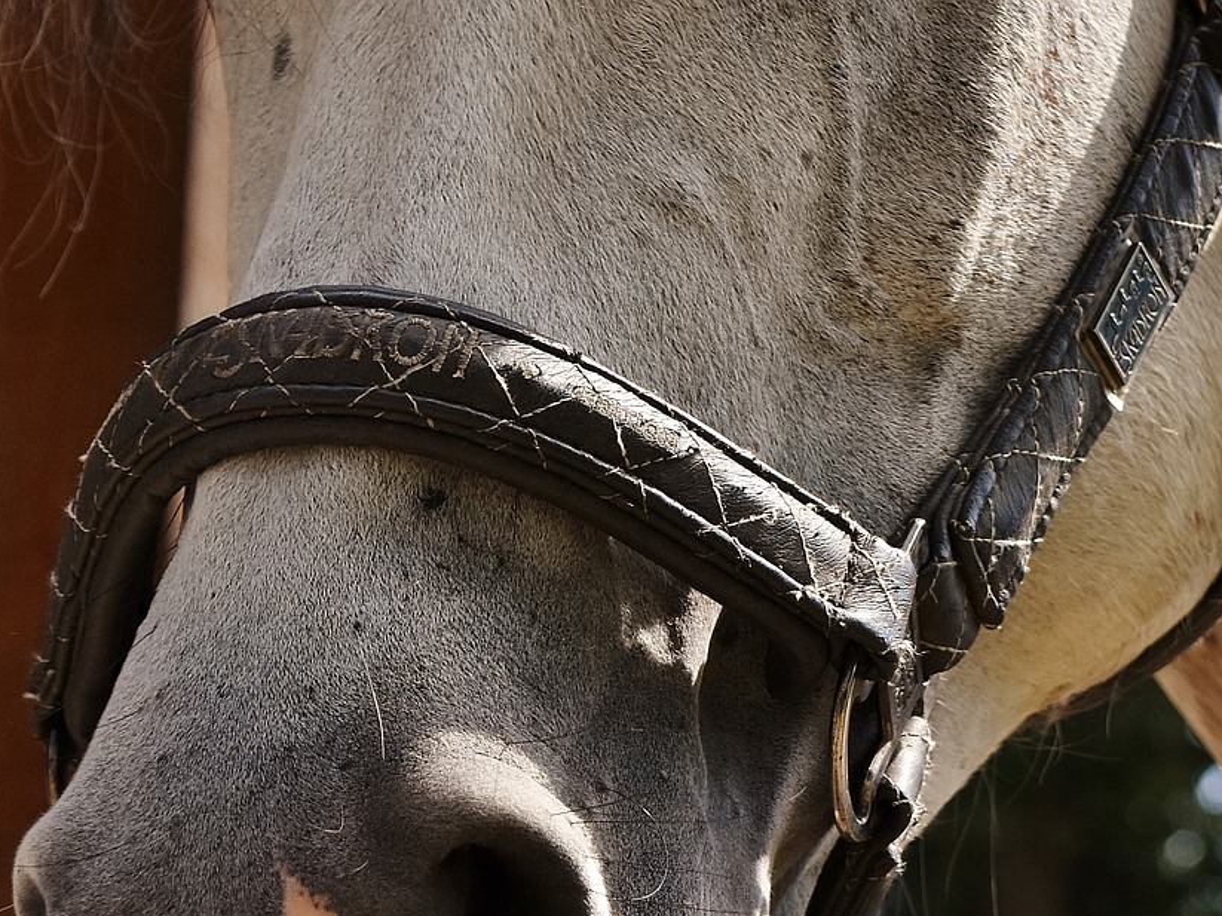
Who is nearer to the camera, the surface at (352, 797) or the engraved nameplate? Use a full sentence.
Comparing the surface at (352, 797) with the engraved nameplate, the nearer to the camera is the surface at (352, 797).

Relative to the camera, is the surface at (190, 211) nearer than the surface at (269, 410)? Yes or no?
No

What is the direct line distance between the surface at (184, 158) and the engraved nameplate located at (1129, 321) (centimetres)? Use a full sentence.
The Euclidean distance from the surface at (184, 158) to the engraved nameplate located at (1129, 321) measures 47.1 centimeters.

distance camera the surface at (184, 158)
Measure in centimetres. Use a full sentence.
The picture puts the surface at (184, 158) at a depth of 114.2 centimeters.

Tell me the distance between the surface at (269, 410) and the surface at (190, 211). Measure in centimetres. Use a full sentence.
The 3D distance between the surface at (269, 410) and the surface at (190, 211) comes to 44.7 centimeters.

